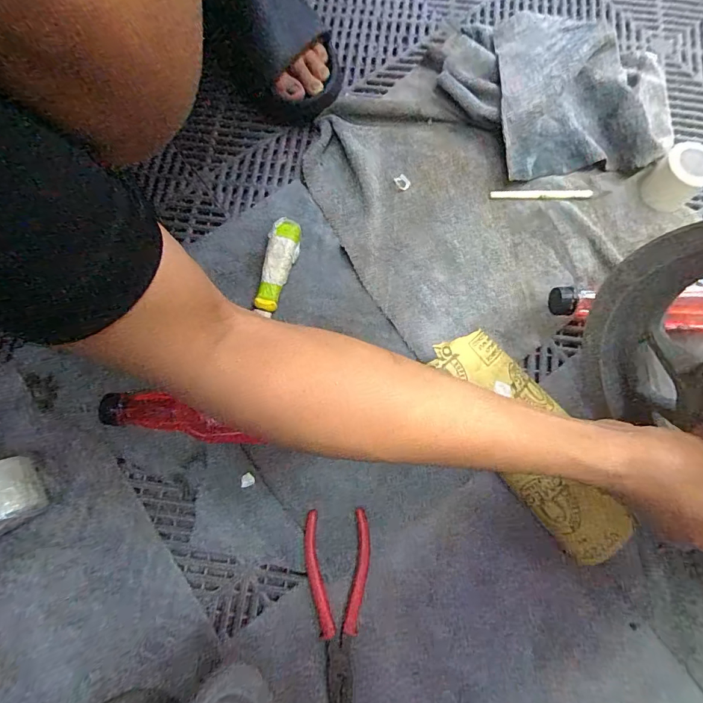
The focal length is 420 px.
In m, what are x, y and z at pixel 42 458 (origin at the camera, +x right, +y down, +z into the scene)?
(-0.303, 0.105, 0.406)

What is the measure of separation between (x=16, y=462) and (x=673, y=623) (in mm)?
629

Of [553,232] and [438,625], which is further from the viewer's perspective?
[553,232]

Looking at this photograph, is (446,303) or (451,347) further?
(446,303)

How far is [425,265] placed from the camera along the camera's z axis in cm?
47.4

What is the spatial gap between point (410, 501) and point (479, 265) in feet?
0.880

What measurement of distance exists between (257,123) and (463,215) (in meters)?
0.286

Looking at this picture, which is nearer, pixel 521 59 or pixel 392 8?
pixel 521 59

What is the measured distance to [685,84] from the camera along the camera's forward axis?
545mm

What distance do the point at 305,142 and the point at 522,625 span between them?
1.885 ft

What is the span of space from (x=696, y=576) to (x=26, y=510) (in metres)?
0.624

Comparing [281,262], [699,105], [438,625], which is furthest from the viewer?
[699,105]

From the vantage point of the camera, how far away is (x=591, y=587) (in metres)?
0.398

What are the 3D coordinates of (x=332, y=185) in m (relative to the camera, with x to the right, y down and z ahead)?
(-0.022, -0.198, 0.497)

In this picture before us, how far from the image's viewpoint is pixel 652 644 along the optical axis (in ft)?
1.272

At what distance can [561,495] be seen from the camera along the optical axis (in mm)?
381

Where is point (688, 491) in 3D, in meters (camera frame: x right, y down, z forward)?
(0.194, 0.080, 0.241)

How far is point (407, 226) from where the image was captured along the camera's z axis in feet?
1.591

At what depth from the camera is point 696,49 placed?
0.556m

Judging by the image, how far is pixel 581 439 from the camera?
9.96 inches

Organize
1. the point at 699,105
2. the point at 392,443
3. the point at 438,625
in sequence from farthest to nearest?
the point at 699,105
the point at 438,625
the point at 392,443

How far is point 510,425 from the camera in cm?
25.1

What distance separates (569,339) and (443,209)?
0.204 m
